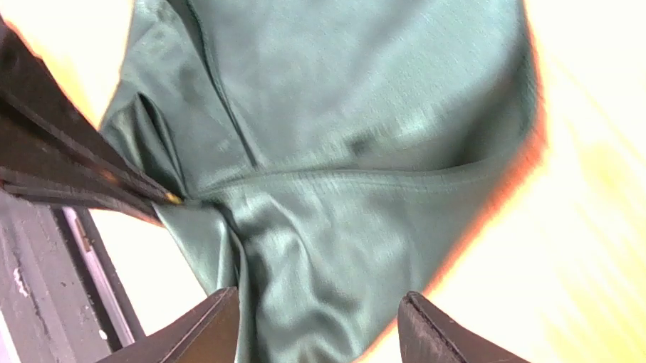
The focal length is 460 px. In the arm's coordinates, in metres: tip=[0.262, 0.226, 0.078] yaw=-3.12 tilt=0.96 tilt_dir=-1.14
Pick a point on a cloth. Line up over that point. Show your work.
Cloth: at (325, 113)
Spot straight below the gripper: (391, 282)
Offset right in the picture: about -0.031 m
Offset up in the picture: about 0.080 m
Picture right, in the arm's axes = (cos(yaw), sin(yaw)) = (cos(-3.12), sin(-3.12)) = (-1.000, -0.022)
Picture up, in the arm's axes = (-sin(yaw), cos(yaw)) = (0.022, -1.000)
Move = offset right * picture right + offset up * picture up = -0.031 * (-1.000, -0.022) + 0.080 * (0.022, -1.000) = (0.033, -0.079) m
New position = tip + move = (0.262, 0.226) + (0.033, -0.079) = (0.295, 0.147) m
Length of the move = sqrt(0.033^2 + (-0.079)^2) = 0.086 m
Lined up before moving (within 0.02 m)? 0.086 >= 0.02, so no
